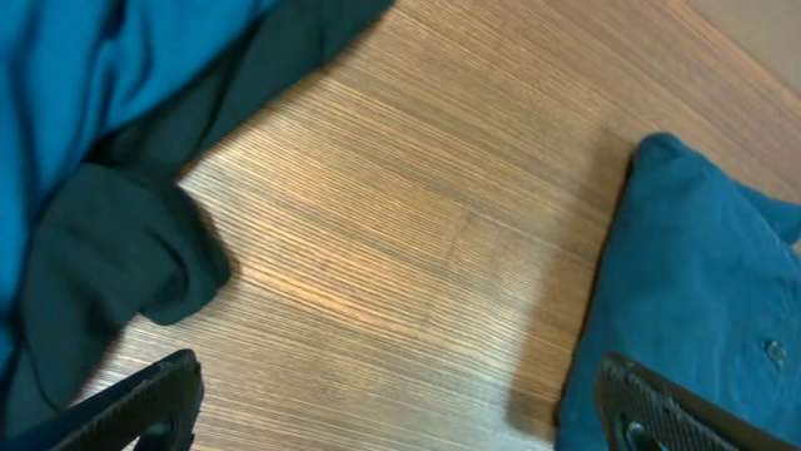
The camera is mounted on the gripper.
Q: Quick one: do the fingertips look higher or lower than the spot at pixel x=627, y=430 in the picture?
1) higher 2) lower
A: 1)
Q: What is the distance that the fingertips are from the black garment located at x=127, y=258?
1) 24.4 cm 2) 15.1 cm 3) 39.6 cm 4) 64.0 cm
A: 2)
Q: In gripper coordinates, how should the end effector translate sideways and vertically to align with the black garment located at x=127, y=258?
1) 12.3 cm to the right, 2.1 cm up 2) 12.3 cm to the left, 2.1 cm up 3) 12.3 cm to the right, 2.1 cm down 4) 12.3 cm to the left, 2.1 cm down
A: 4)
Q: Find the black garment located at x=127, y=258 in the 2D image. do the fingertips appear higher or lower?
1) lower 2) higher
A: 1)
